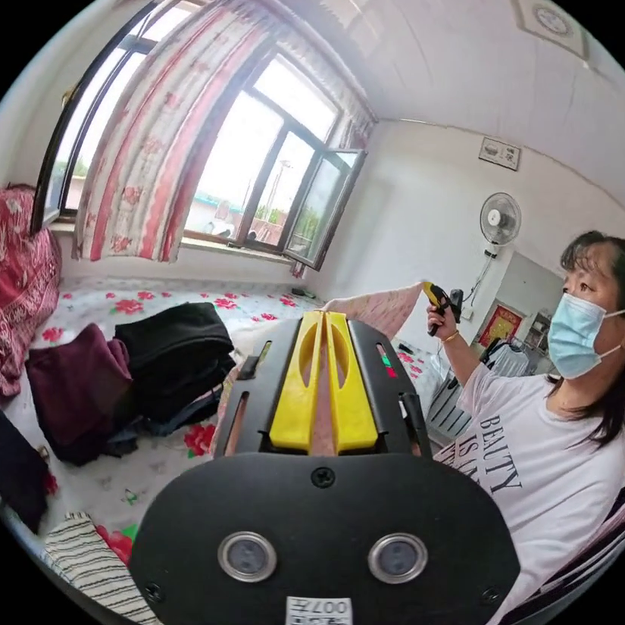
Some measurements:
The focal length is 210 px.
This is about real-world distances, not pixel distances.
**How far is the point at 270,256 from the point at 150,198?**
1.436 meters

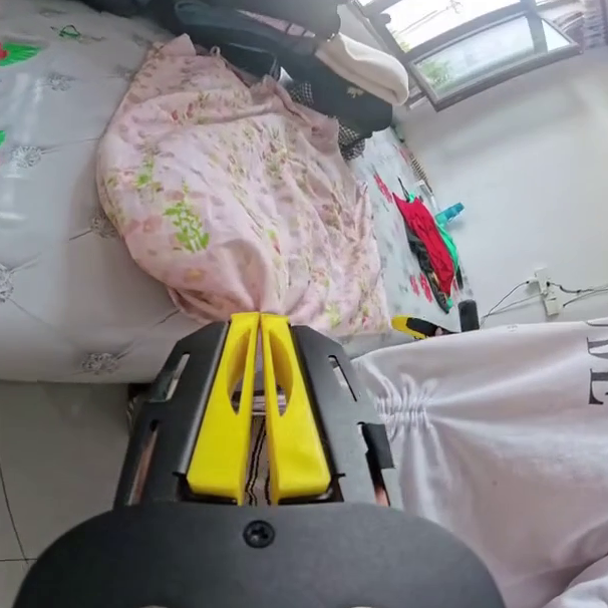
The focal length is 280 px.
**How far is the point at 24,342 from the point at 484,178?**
2.742 meters

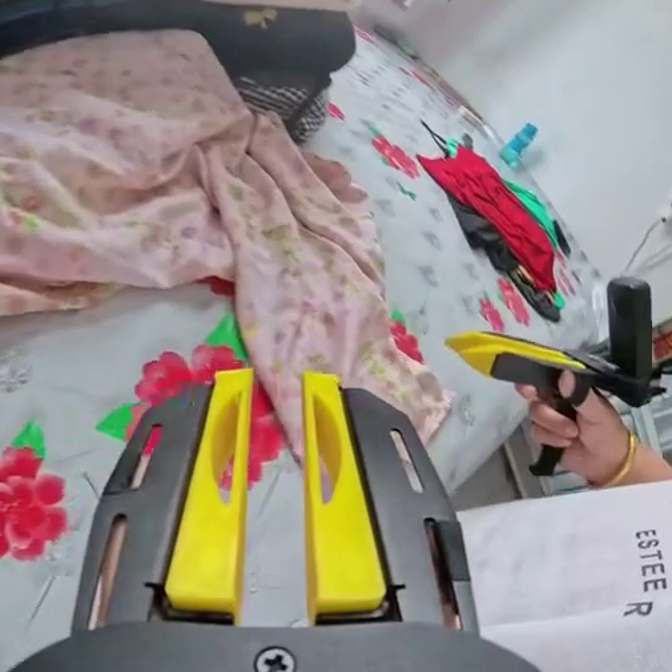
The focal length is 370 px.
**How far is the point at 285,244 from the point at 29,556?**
0.407 meters

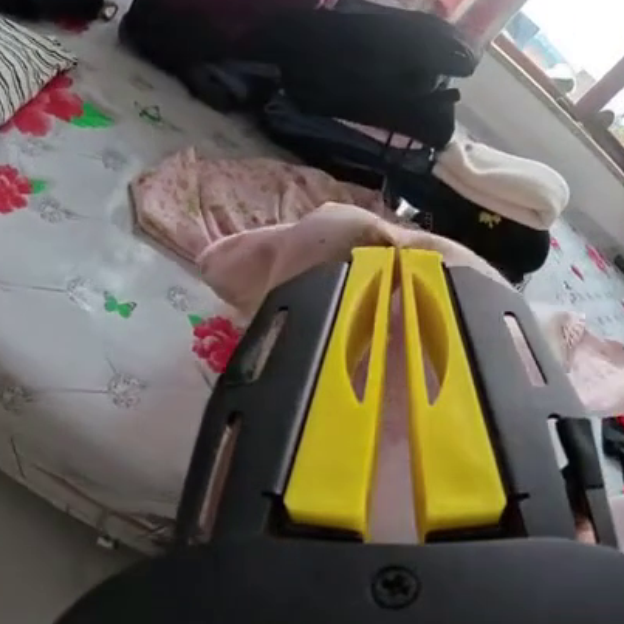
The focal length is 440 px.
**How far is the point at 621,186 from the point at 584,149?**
0.348 meters

